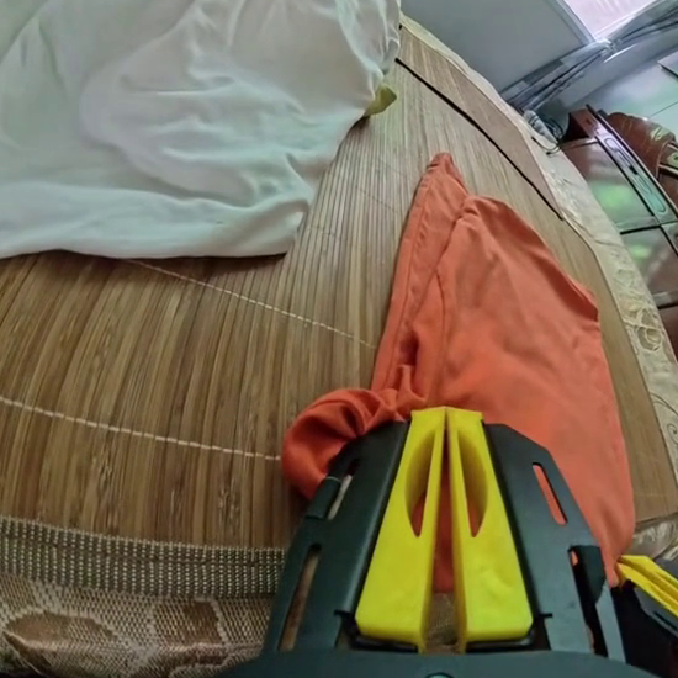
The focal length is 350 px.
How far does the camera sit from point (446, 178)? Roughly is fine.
Roughly 0.33 meters from the viewpoint.
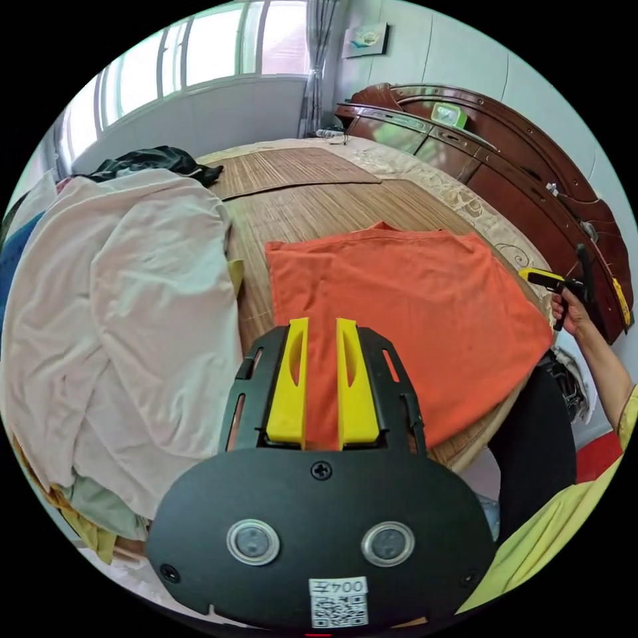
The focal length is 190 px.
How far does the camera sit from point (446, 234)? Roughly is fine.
Roughly 0.40 meters from the viewpoint.
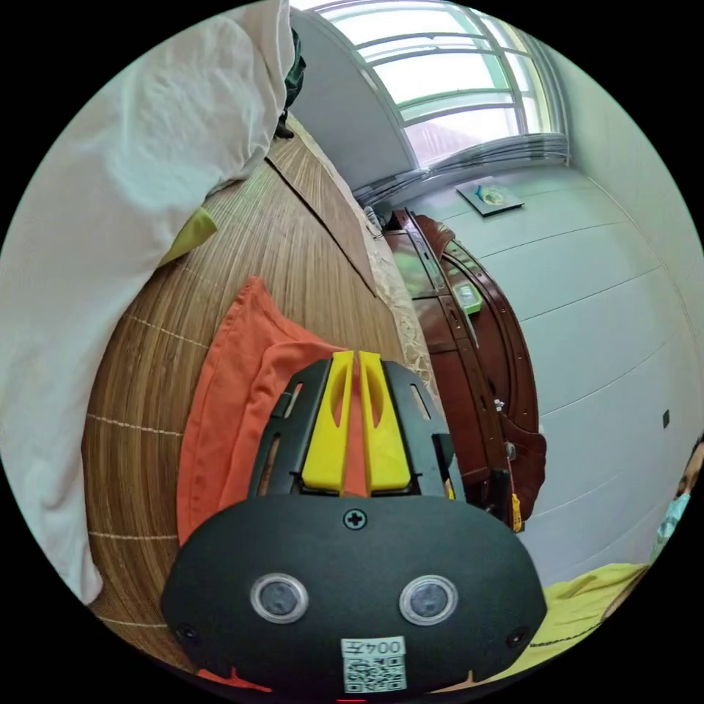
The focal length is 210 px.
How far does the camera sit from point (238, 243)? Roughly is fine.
Roughly 0.20 meters from the viewpoint.
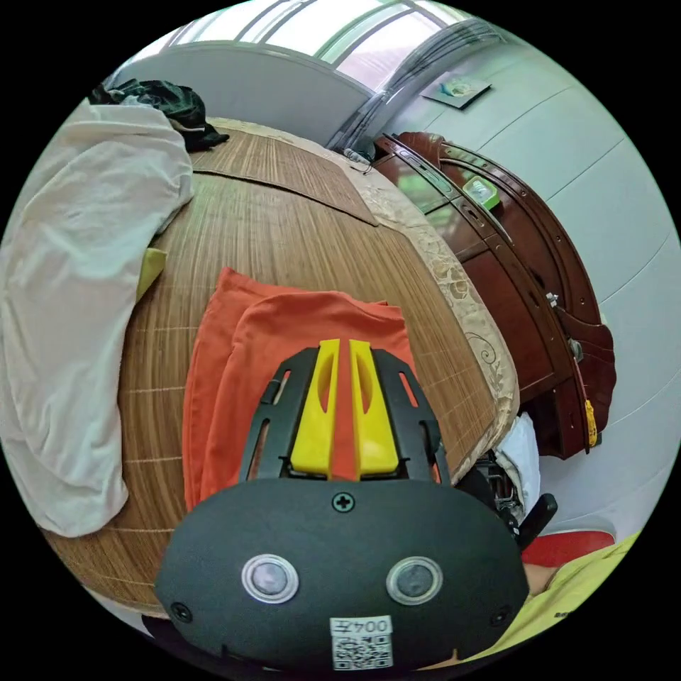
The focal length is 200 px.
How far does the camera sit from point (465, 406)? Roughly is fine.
Roughly 0.42 meters from the viewpoint.
